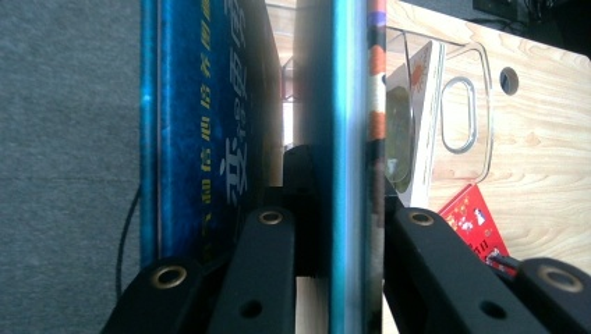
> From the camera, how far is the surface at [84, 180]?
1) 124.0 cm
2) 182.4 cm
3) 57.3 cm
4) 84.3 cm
4
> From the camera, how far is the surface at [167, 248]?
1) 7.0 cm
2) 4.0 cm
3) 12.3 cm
1
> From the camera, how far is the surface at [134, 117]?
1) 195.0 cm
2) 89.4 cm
2
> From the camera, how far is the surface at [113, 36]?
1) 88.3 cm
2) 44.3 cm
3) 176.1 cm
1
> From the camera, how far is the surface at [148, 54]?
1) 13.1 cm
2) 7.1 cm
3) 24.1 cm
2
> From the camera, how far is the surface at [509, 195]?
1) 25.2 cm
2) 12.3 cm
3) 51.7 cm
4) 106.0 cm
3
